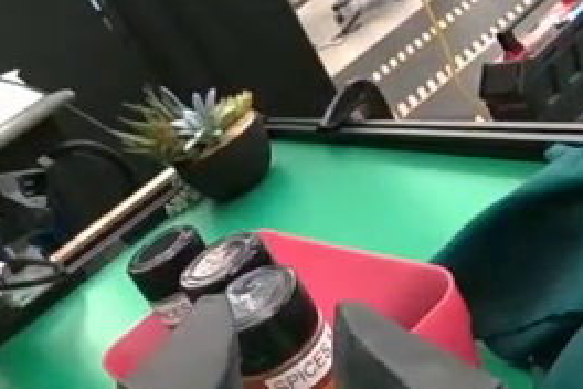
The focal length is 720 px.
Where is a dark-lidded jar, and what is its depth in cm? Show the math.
Position in the image: (171, 253)
Edges: (146, 299), (202, 243)
Size in pixels = √((202 − 146)² + (299 − 243)²) = 79 px
True size ≈ 4.0 cm
Depth = focal length × true size ÷ size in pixels = 720 × 4.0 ÷ 79 = 36.5 cm
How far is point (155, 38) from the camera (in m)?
1.939
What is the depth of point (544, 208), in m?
0.289
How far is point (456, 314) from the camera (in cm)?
28.4
